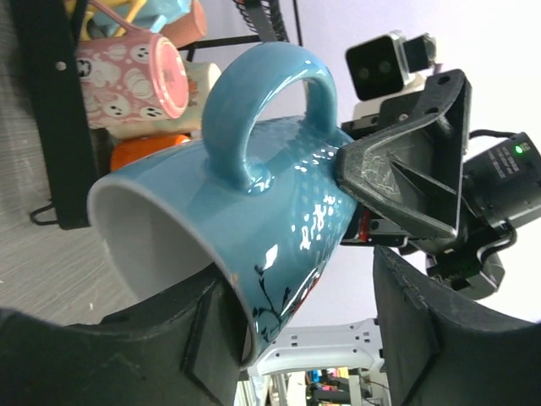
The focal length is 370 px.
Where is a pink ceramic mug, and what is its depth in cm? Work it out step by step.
Pixel: (130, 67)
Opposite edges: (77, 66), (177, 53)
Span in the image = sqrt((177 - 77)^2 + (66 - 53)^2) = 101 px
Physical span ≈ 9.5 cm
Depth = focal length * physical span / span in the image = 370 * 9.5 / 101 = 34.8 cm
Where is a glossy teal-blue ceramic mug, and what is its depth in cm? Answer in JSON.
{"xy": [232, 200], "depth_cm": 10.5}
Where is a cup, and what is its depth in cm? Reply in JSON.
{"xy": [203, 72], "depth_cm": 43.5}
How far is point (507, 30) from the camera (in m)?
0.707
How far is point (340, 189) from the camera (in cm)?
14.4
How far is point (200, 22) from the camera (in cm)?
54.5
